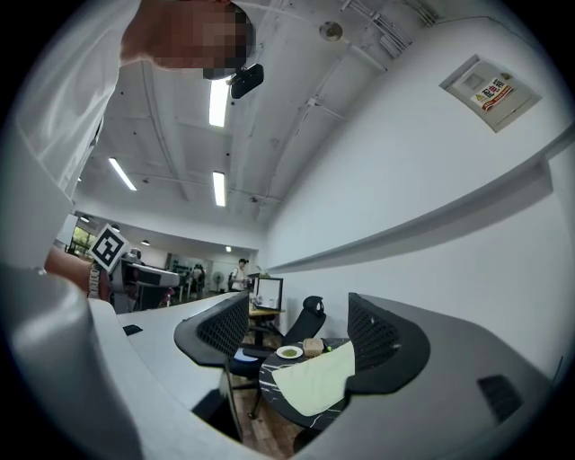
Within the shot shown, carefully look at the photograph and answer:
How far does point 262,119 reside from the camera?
67.16 inches

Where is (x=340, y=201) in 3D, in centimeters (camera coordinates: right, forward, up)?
(47.8, 128.6, 26.1)

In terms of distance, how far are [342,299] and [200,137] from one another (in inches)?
132.81

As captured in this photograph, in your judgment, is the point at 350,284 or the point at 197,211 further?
the point at 197,211

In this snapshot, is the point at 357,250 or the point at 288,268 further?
the point at 288,268

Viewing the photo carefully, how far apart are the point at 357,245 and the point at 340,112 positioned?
164.8 centimetres

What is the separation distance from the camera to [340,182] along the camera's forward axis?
134.0 centimetres

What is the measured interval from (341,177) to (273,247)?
2.511m

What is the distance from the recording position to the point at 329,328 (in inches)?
50.14

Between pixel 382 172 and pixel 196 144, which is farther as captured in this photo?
pixel 196 144

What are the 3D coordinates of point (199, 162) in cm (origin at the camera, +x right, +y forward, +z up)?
(-207.9, 251.7, 147.8)

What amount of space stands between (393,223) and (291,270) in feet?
6.804

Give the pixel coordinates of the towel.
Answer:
(317, 380)

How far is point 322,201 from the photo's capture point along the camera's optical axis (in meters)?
1.622

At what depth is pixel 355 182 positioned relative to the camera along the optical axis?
44.56 inches

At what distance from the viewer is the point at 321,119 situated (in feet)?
4.946

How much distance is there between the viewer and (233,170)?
2625 millimetres

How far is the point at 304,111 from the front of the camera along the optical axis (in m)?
1.448
